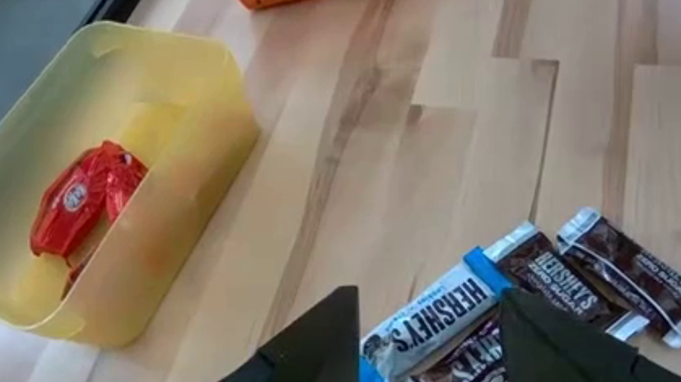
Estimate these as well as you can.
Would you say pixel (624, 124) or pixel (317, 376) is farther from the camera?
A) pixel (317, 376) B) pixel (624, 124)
B)

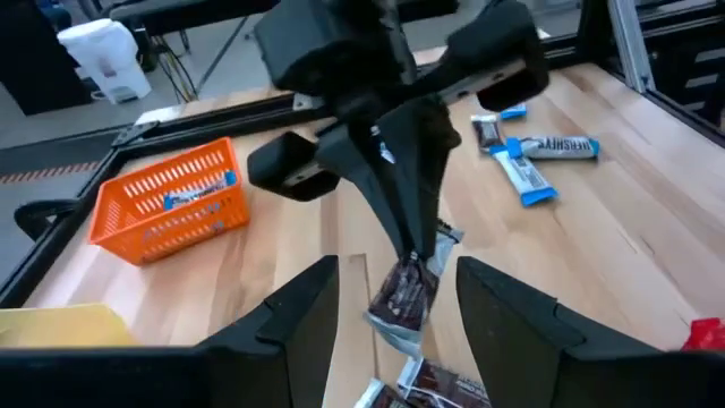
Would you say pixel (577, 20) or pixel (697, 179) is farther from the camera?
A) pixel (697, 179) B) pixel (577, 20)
B)

